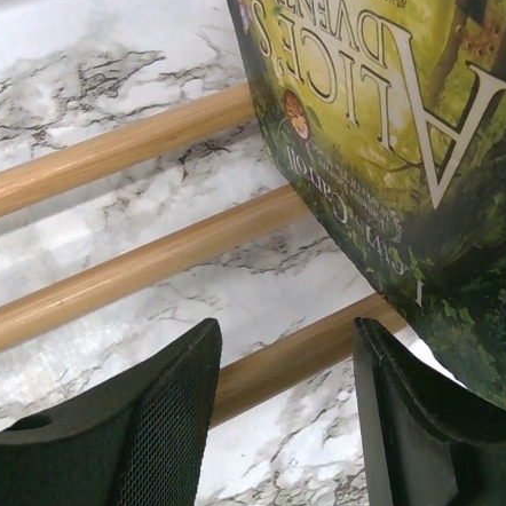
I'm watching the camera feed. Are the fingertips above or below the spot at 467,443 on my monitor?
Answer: Above.
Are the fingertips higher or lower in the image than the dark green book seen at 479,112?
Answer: Lower.
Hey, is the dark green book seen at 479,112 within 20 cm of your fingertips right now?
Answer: Yes.
